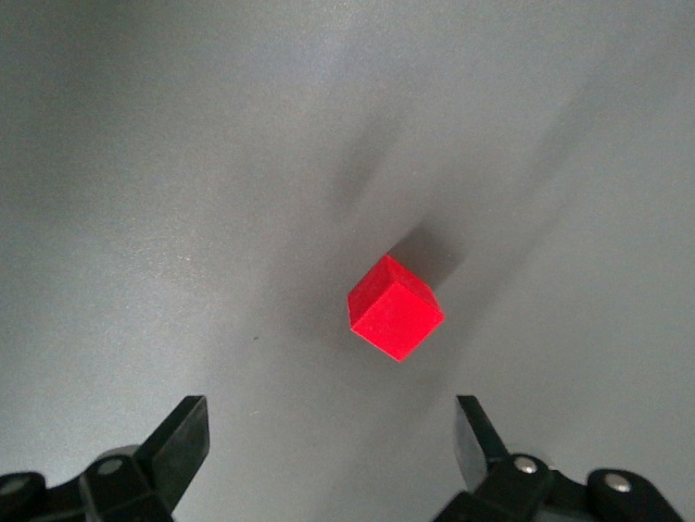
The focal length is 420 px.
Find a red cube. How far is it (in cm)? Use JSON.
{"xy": [394, 309], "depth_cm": 21.4}
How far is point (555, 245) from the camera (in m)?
0.250
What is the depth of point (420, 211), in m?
0.236
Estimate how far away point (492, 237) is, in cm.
24.5
